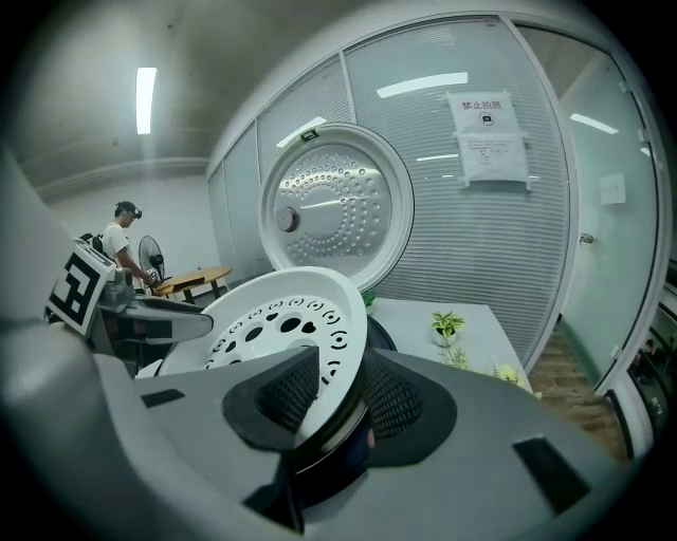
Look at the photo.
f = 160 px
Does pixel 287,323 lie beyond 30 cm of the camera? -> no
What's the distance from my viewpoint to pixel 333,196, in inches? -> approximately 8.7 in
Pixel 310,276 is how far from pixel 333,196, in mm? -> approximately 129 mm
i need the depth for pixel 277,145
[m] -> approximately 1.158 m
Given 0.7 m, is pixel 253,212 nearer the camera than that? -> no
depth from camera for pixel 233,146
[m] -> approximately 1.591 m
